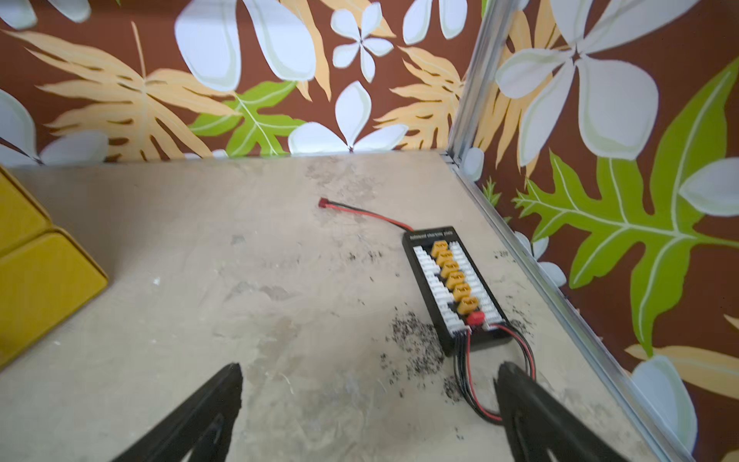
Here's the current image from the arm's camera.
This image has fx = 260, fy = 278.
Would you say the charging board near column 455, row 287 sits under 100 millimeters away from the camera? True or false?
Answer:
False.
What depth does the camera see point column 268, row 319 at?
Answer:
25.1 centimeters.
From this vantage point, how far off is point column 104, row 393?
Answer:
20.1 centimeters.
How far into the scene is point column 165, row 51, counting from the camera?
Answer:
35.8 centimeters.
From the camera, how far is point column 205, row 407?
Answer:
7.5 centimeters.
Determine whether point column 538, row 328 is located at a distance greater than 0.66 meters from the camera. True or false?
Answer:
False.
